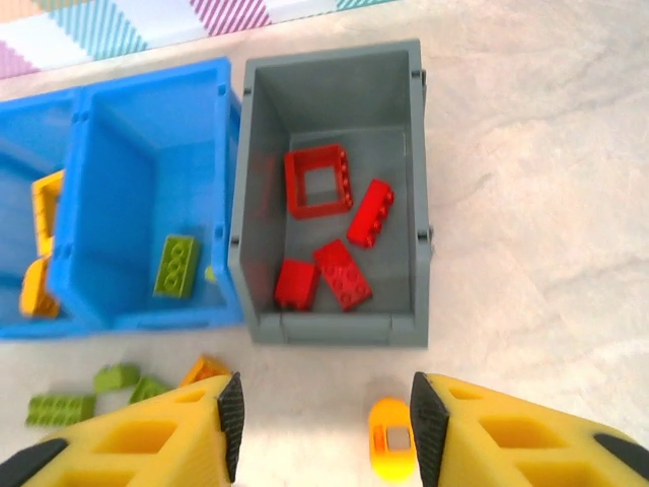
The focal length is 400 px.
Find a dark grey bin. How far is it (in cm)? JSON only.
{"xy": [330, 85], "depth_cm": 36.9}
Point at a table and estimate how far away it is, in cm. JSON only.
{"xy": [537, 203], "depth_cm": 38.6}
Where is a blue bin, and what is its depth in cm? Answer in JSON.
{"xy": [153, 101], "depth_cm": 40.2}
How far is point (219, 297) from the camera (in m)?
0.419
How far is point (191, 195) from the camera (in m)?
0.460
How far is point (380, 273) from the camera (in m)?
0.395
